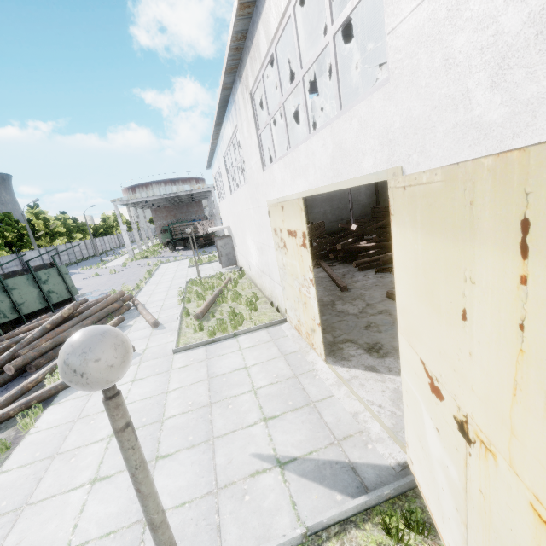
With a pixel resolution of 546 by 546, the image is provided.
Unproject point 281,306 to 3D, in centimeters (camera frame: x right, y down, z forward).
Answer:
(29, 121, 978)

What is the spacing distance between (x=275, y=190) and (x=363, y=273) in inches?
291

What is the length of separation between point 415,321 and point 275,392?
407 centimetres

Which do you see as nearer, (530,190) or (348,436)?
(530,190)

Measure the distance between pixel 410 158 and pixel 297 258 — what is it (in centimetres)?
414

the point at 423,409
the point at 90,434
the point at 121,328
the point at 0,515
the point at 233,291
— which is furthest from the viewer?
the point at 233,291

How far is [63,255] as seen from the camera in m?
46.7

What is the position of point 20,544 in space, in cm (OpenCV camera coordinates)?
(-351, 378, 380)

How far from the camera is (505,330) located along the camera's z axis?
149 centimetres

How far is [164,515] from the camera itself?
5.36 feet

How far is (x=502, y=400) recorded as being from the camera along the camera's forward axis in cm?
160

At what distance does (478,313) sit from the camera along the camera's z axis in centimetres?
171

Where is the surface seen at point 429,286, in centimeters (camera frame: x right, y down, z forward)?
(134, 11, 233)

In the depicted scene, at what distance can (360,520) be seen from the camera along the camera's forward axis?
3.38 m

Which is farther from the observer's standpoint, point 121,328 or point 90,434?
point 121,328

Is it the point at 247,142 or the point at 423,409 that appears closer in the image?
the point at 423,409

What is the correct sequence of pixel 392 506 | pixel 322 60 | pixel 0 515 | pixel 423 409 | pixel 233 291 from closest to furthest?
1. pixel 423 409
2. pixel 392 506
3. pixel 0 515
4. pixel 322 60
5. pixel 233 291

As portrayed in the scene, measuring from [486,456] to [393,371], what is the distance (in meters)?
4.19

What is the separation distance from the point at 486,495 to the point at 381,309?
722 centimetres

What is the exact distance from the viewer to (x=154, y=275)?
2308cm

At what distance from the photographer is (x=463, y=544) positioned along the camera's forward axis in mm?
2422

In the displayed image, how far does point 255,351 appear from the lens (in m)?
7.80

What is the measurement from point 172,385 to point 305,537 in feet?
15.4
